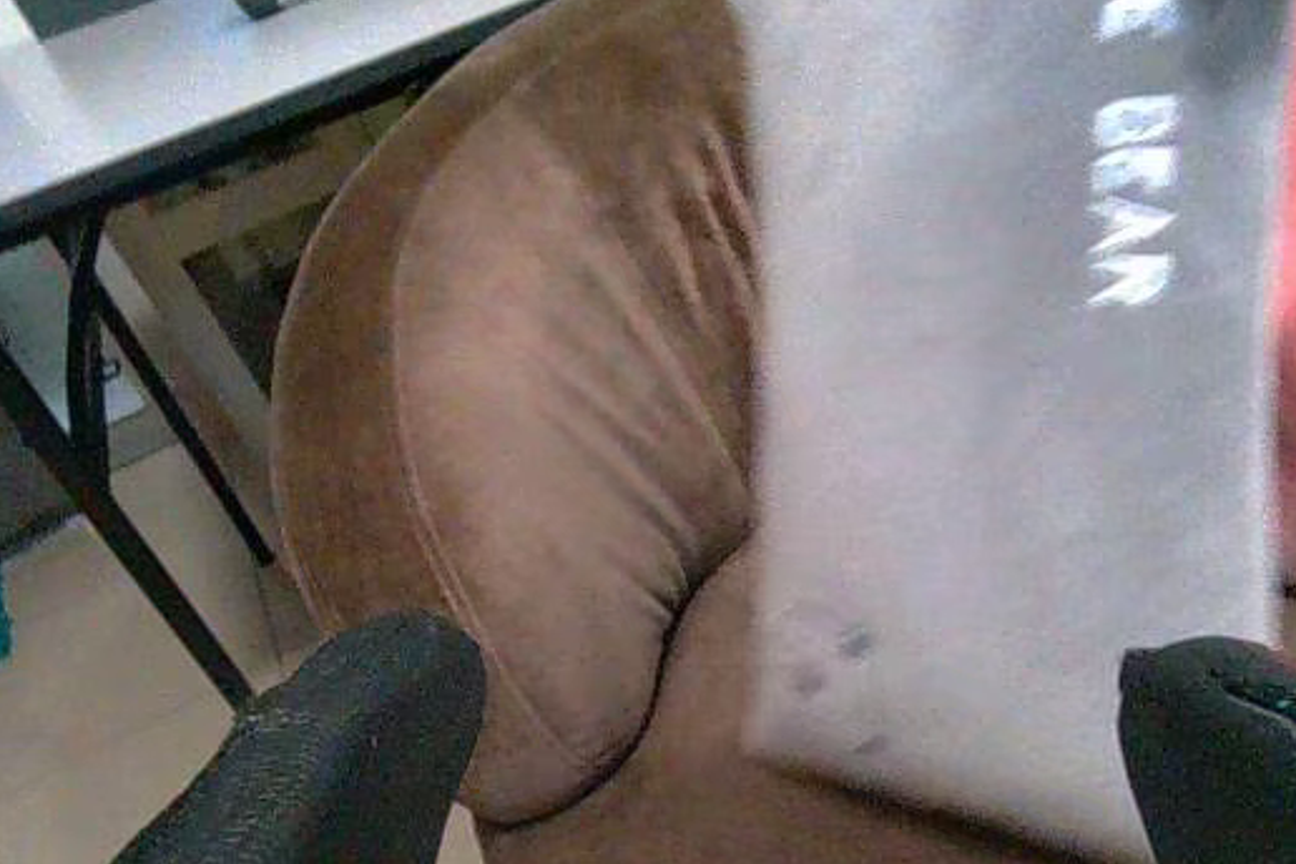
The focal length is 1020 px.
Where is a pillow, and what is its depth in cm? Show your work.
Position in the image: (1026, 413)
Edge pixels: (762, 428), (1267, 428)
Size in pixels = 1267 - 762 = 505 px
True size ≈ 18.0 cm
Depth = focal length * true size / size in pixels = 1020 * 18.0 / 505 = 36.4 cm
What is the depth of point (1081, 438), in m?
0.35
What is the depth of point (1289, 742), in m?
0.08
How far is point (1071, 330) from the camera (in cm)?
33.9
